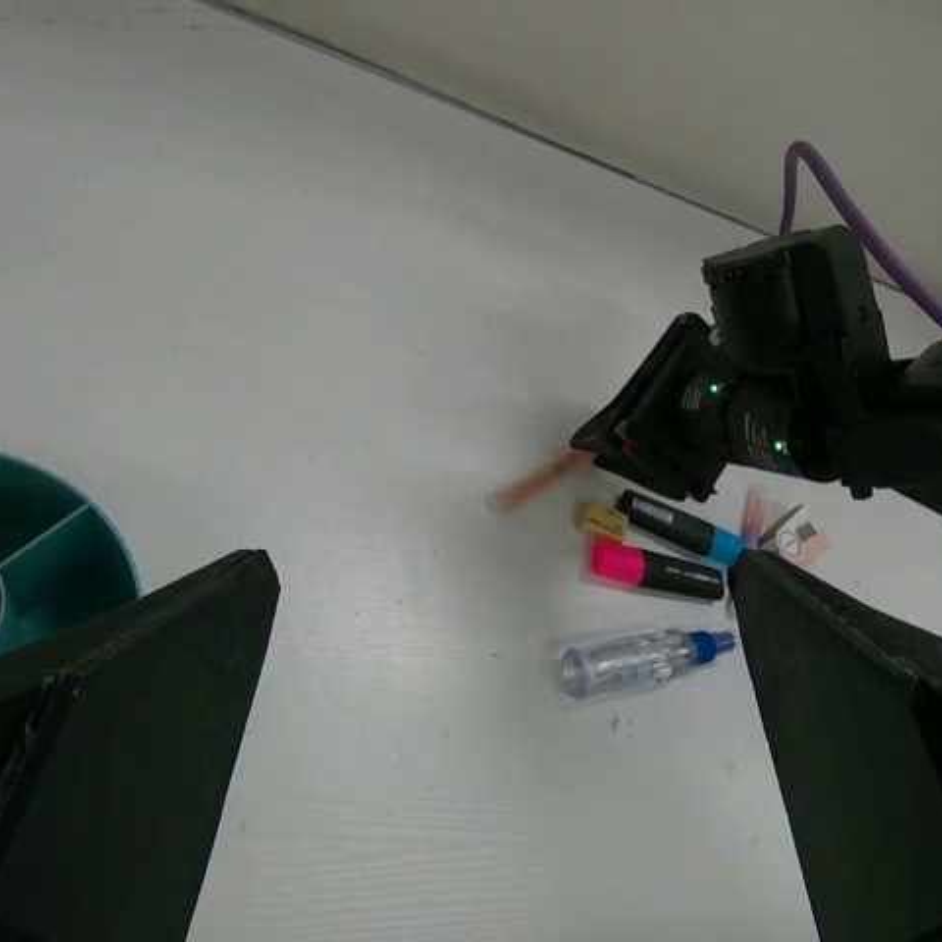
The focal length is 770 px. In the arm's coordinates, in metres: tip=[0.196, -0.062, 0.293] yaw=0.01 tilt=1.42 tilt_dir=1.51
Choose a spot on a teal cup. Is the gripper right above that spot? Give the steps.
Teal cup: pixel (40, 558)
Going straight down, the gripper lands at: (274, 780)
Offset right in the image ≈ -0.114 m
Offset up in the image ≈ 0.066 m
Image right, in the arm's axes = (cos(yaw), sin(yaw)) = (cos(0.01), sin(0.01)) = (1.000, 0.010)
Image up, in the arm's axes = (-sin(yaw), cos(yaw)) = (-0.010, 1.000)
Move = offset right × image right + offset up × image up = -0.114 × (1.000, 0.010) + 0.066 × (-0.010, 1.000) = (-0.115, 0.065) m
Goal = tip + move = (0.196, -0.062) + (-0.115, 0.065) = (0.081, 0.003) m
Length of the move = √((-0.115)² + 0.065²) = 0.132 m
Lined up (within 0.02 m)? 0.132 ≥ 0.02, so no
